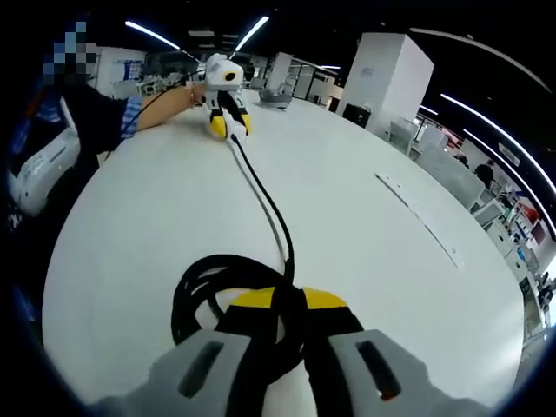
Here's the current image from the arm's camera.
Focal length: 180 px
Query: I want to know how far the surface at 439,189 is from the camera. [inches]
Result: about 22.8 inches
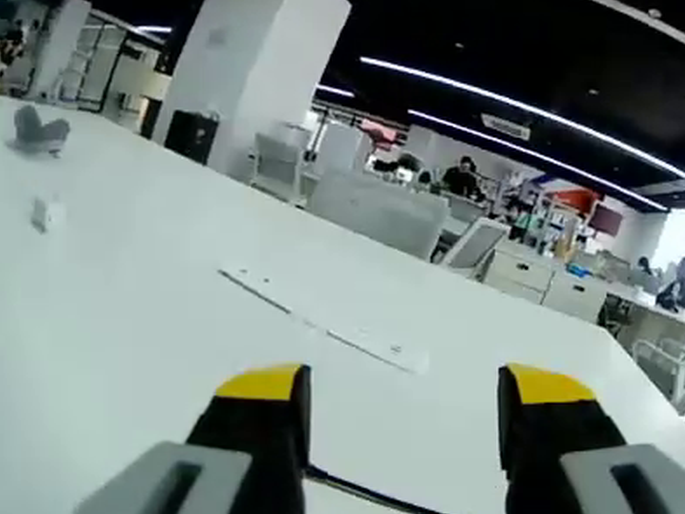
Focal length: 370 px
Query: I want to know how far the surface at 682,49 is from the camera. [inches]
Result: about 63.0 inches
